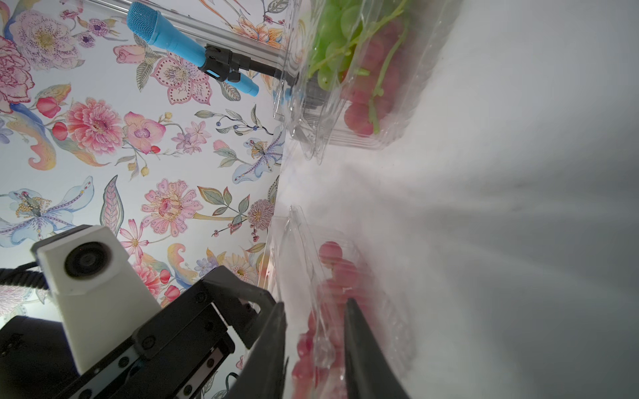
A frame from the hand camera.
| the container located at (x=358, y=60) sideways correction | 1 inch to the right |
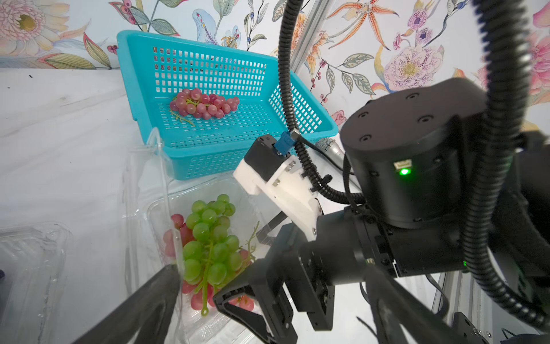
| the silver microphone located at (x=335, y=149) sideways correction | 6 inches to the right |
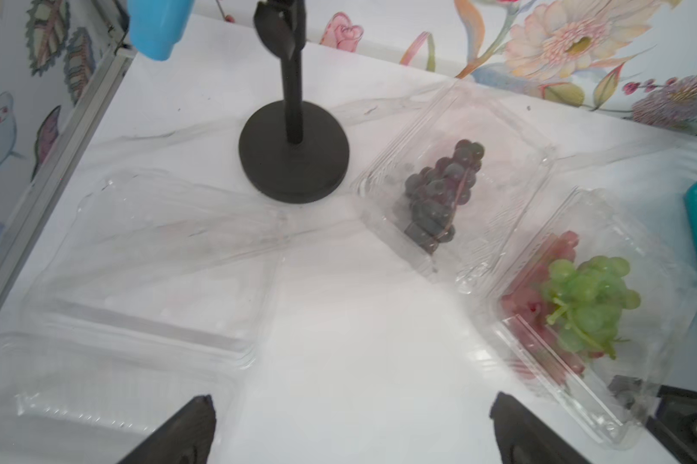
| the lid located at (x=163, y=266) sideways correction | 7 inches to the left |
